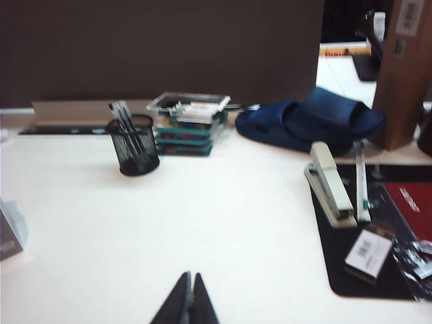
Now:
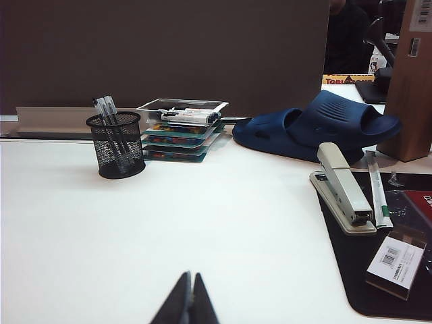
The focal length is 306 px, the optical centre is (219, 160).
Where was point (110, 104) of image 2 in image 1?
[124, 109]
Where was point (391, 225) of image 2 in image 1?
[369, 219]
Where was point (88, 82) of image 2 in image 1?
[96, 76]
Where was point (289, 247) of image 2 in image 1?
[285, 239]
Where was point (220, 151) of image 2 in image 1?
[225, 143]
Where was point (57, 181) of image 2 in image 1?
[84, 181]
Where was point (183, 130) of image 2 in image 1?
[190, 126]
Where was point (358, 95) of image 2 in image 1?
[355, 71]
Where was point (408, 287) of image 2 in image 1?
[376, 275]
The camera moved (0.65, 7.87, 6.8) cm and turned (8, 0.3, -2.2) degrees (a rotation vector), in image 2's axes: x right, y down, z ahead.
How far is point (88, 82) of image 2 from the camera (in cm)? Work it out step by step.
In image 1: (96, 76)
Lens distortion: small
Corrected for the turn = (96, 76) rotated by (-8, -0.3, 2.2) degrees = (100, 116)
Parallax in y = 116 - 82 = 34 px
Pixels from centre = 116 - 160 = -44 px
Depth = (focal length * move down - pixels from centre * move ahead) / parallax = (306 * 7.87 - (-44) * 6.8) / 34 = (2408.22 - (-299.2)) / 34 = 2707.42 / 34 = 79.6 cm
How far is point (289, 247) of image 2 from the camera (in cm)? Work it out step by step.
In image 1: (285, 239)
Lens distortion: small
Corrected for the turn = (285, 239) rotated by (-8, -0.3, 2.2) degrees = (282, 289)
Parallax in y = 289 - 247 = 42 px
Pixels from centre = 289 - 160 = 129 px
Depth = (focal length * move down - pixels from centre * move ahead) / parallax = (306 * 7.87 - 129 * 6.8) / 42 = (2408.22 - 877.2) / 42 = 1531.02 / 42 = 36.5 cm
